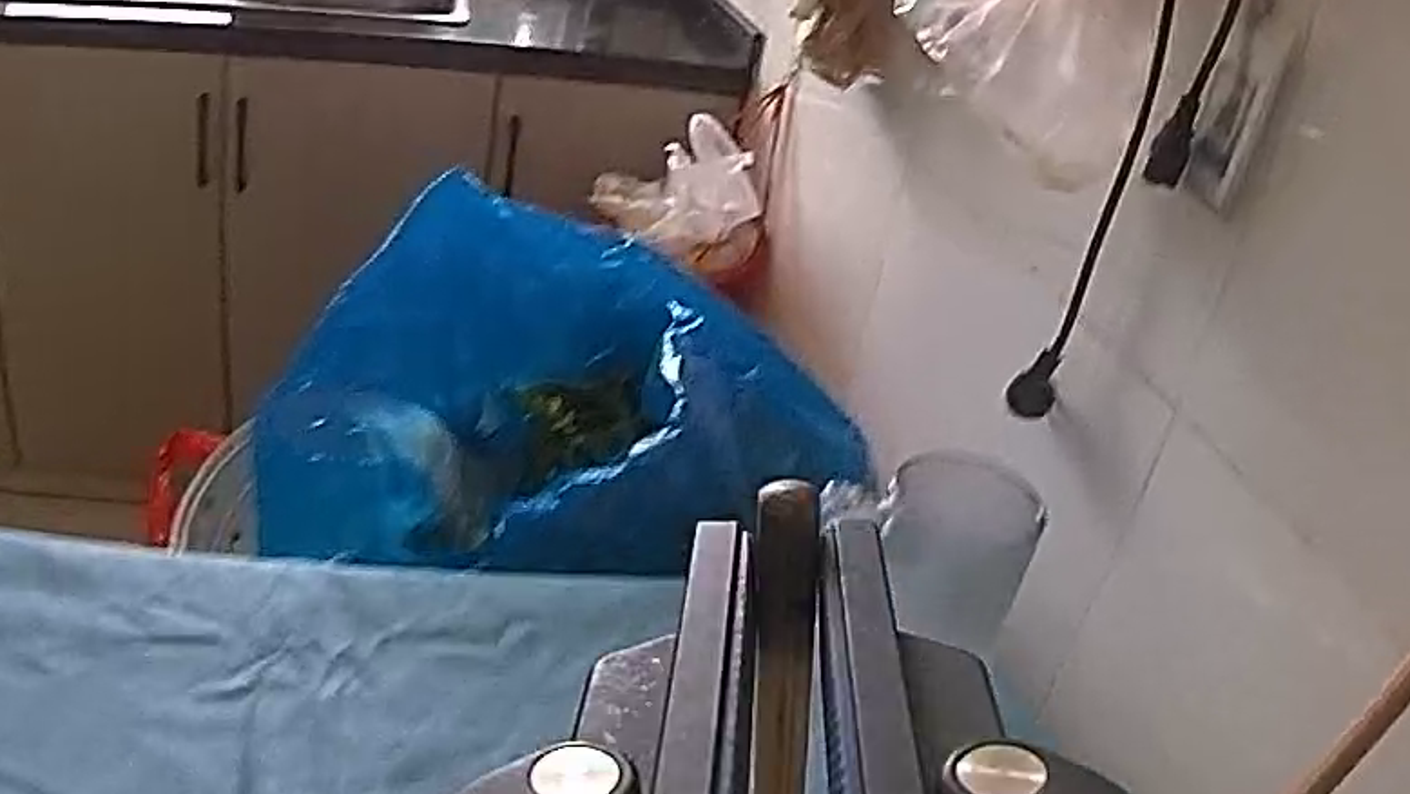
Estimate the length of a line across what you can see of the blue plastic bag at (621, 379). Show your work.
True span ≈ 41.0 cm
Edge pixels: (292, 360), (821, 391)
Span in pixels = √((821 − 292)² + (391 − 360)²) = 530 px
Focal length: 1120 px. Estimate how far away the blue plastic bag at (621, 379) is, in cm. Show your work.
Depth = focal length × true span ÷ span in pixels = 1120 × 41.0 ÷ 530 = 86.6 cm
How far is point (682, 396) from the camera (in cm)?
73.9
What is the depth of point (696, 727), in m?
0.09
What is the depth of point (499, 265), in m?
0.83
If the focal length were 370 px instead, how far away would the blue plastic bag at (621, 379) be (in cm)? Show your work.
Depth = focal length × true span ÷ span in pixels = 370 × 41.0 ÷ 530 = 28.6 cm
